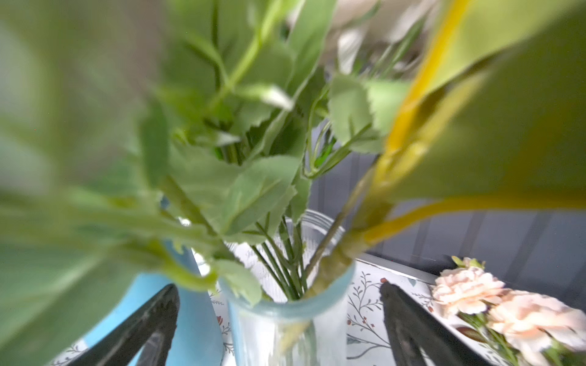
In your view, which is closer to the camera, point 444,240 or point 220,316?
point 220,316

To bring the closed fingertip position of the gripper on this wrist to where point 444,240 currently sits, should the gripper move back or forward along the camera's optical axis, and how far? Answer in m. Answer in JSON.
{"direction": "forward", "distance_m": 0.221}

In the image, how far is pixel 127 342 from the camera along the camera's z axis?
6.2 centimetres

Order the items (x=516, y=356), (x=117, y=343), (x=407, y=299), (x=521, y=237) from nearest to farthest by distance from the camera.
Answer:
1. (x=117, y=343)
2. (x=407, y=299)
3. (x=516, y=356)
4. (x=521, y=237)

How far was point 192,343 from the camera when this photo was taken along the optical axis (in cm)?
17.9

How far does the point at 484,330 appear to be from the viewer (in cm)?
24.4

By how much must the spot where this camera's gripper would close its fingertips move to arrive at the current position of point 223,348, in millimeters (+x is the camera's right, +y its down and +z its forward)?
(-68, 138, 148)

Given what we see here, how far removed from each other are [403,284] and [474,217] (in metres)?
0.132

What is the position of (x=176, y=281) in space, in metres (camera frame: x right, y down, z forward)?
(-0.033, 0.030, 0.063)

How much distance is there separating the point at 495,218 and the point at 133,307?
0.409 metres

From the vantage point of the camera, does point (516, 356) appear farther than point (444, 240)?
No

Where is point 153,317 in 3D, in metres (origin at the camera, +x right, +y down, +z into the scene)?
(-0.045, 0.046, 0.072)

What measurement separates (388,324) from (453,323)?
25.6 centimetres

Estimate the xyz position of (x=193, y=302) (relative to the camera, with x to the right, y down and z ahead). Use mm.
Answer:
(-77, 100, 177)

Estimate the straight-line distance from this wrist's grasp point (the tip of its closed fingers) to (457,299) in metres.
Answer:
0.268

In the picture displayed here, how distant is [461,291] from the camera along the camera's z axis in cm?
24.0

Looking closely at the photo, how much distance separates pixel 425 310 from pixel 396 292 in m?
0.012

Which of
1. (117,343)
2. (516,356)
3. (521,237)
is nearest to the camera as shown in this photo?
(117,343)

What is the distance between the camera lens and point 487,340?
0.236m

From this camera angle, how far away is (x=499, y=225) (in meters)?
0.275

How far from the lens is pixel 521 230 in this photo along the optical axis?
26.5cm

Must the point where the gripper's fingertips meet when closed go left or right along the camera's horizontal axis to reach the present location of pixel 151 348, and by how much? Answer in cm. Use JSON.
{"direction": "left", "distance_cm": 4.3}

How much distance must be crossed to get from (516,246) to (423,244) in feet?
0.339

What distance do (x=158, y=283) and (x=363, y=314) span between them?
0.252 meters

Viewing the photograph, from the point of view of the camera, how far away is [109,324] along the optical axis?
0.134 m

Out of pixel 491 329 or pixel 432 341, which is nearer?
pixel 432 341

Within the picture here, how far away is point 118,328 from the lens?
0.208 feet
